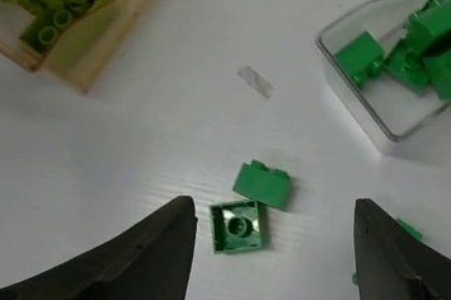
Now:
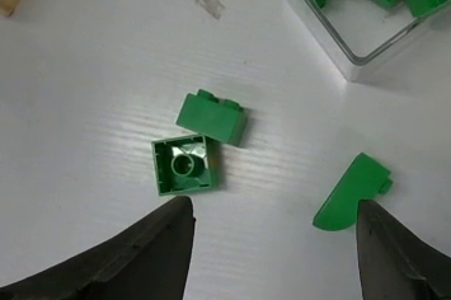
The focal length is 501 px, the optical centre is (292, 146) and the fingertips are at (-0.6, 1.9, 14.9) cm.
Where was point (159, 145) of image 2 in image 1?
[216, 208]
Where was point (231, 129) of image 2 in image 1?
[280, 195]
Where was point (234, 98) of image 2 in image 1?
[282, 168]
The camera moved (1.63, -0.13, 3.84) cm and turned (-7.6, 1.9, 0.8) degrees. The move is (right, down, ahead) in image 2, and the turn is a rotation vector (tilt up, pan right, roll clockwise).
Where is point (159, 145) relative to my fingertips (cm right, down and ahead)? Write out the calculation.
Same point in image 1: (216, 208)
Lens distortion: small
Corrected for the turn = (216, 208) rotated by (7.6, -1.9, -0.8) degrees = (200, 143)
Shift in x = 200 − 159 = 41 px
Pixels from centre = 200 − 292 = -92 px
Depth = (focal length × move right − pixels from centre × move ahead) ÷ shift = (501 × 1.63 − (-92) × 3.84) ÷ 41 = (816.63 − (-353.28)) ÷ 41 = 1169.91 ÷ 41 = 28.5 cm
Right of the camera = (x − centre x) × depth ÷ focal length = (159 − 292) × 28.5 ÷ 501 = -7.6 cm
Down from the camera = (y − centre y) × depth ÷ focal length = (145 − 146) × 28.5 ÷ 501 = -0.1 cm
Offset = (right, down, depth) − fingertips = (-7.6, -0.1, 28.5) − (-0.6, 1.9, 14.9) = (-7.0, -2.0, 13.6) cm
Between the fingers? no
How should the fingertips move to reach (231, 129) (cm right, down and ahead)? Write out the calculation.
Same point in image 1: (280, 195)
Lens distortion: small
Corrected for the turn = (280, 195) rotated by (7.6, -1.9, -0.8) degrees = (264, 129)
Shift in x = 264 − 231 = 33 px
Pixels from centre = 264 − 292 = -28 px
Depth = (focal length × move right − pixels from centre × move ahead) ÷ shift = (501 × 1.63 − (-28) × 3.84) ÷ 33 = (816.63 − (-107.52)) ÷ 33 = 924.15 ÷ 33 = 28.0 cm
Right of the camera = (x − centre x) × depth ÷ focal length = (231 − 292) × 28.0 ÷ 501 = -3.4 cm
Down from the camera = (y − centre y) × depth ÷ focal length = (129 − 146) × 28.0 ÷ 501 = -1.0 cm
Offset = (right, down, depth) − fingertips = (-3.4, -1.0, 28.0) − (-0.6, 1.9, 14.9) = (-2.8, -2.9, 13.1) cm
Between the fingers? no
